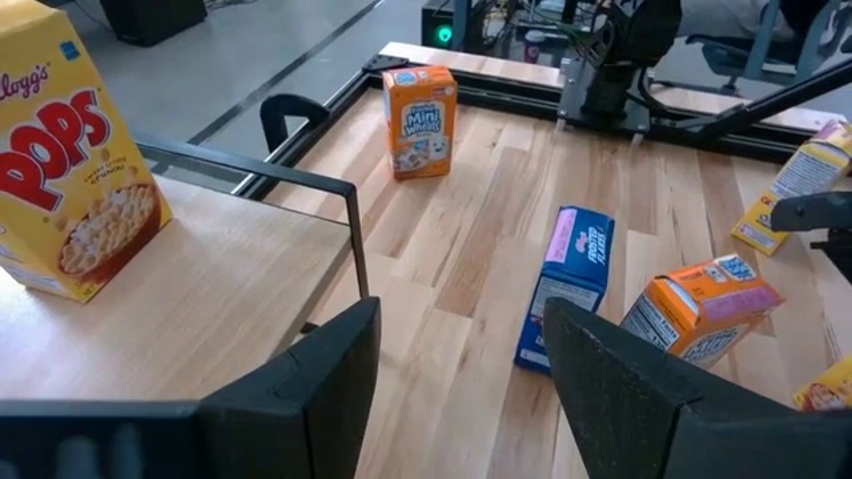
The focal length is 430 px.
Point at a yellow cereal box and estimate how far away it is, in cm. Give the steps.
Position in the image: (84, 208)
Endpoints: (85, 52), (85, 300)
Size in the image = 300 - 52 = 248 px
Real size ≈ 12.2 cm
Depth = focal length × real size / size in the image = 430 × 12.2 / 248 = 21.2 cm
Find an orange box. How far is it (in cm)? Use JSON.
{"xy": [702, 305], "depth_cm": 25.8}
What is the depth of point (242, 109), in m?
2.381
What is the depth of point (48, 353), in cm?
20.3
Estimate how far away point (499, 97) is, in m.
0.663
